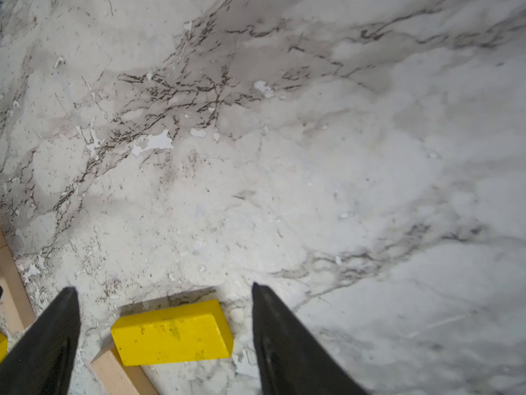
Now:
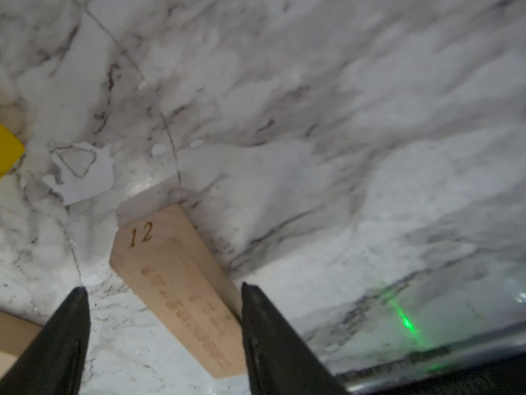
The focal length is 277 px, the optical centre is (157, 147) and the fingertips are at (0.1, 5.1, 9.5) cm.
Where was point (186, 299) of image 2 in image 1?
out of view
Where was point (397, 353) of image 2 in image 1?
out of view
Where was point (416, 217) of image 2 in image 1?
out of view
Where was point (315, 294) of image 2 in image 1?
out of view
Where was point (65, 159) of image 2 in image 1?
[247, 354]
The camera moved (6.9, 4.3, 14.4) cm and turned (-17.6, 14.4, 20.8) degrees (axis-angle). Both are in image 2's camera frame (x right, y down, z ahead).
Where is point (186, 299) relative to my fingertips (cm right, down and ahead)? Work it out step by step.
In image 1: out of view, so can't triangulate
Depth: about 8.8 cm
Right of the camera: about 0.9 cm
Down from the camera: about 4.5 cm
From the fingertips = (right, down, depth) - fingertips = (0.9, 4.5, 8.8) - (0.1, 5.1, 9.5) = (0.8, -0.6, -0.7) cm
Between the fingers? yes
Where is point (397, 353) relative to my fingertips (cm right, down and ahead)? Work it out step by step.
In image 1: out of view, so can't triangulate
Depth: about 12.2 cm
Right of the camera: about 10.6 cm
Down from the camera: about 8.5 cm
From the fingertips = (right, down, depth) - fingertips = (10.6, 8.5, 12.2) - (0.1, 5.1, 9.5) = (10.5, 3.4, 2.7) cm
Between the fingers? no
